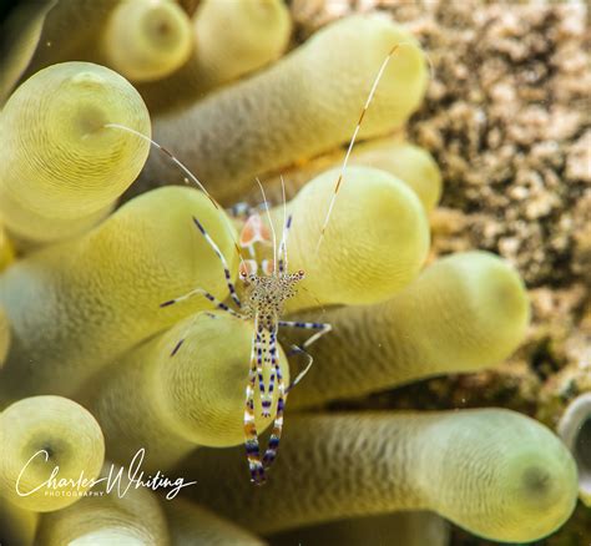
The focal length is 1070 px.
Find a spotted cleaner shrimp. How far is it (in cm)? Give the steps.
Position in the image: (264, 301)
Edges: (253, 480), (399, 43)
Size in pixels = √((399 − 253)² + (480 − 43)²) = 461 px
Physical size ≈ 3.3 cm
Depth = focal length × physical size / size in pixels = 1070 × 3.3 / 461 = 7.7 cm
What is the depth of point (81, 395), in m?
0.073
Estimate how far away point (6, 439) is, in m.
0.063
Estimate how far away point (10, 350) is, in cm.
7.1
